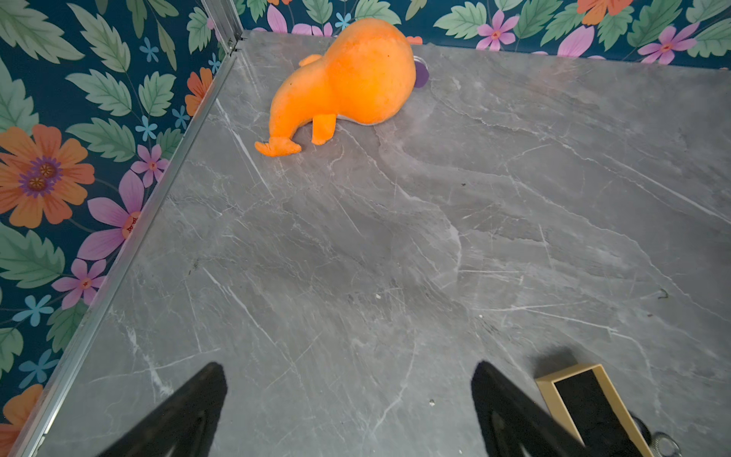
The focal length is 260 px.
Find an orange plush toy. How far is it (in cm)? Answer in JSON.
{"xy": [354, 84], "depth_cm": 30.4}
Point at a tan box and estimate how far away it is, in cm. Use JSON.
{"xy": [546, 383], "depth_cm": 23.1}
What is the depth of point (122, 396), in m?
0.257
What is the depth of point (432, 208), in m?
0.315
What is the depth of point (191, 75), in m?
0.433
